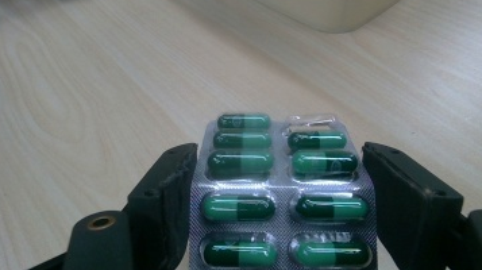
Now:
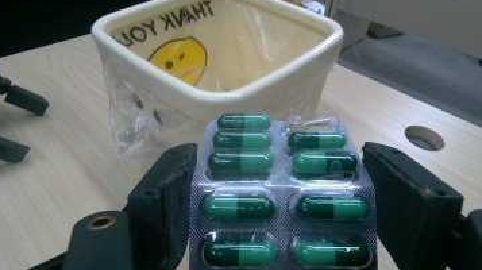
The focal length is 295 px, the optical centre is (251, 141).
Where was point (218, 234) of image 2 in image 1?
moved
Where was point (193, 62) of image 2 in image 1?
out of view
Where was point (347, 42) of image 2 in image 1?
out of view
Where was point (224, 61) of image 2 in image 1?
out of view
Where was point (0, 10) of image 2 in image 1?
out of view
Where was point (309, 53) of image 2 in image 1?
out of view
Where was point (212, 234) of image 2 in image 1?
moved
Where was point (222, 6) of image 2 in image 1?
out of view
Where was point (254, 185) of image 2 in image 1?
moved
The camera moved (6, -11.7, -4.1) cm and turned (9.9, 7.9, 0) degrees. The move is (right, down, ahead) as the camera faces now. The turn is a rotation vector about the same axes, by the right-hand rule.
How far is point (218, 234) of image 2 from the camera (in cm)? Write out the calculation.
Same point in image 1: it moved, so can't triangulate
Depth ~ 7.7 cm
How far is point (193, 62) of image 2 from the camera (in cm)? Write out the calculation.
Same point in image 1: out of view, so can't triangulate
Depth ~ 32.5 cm
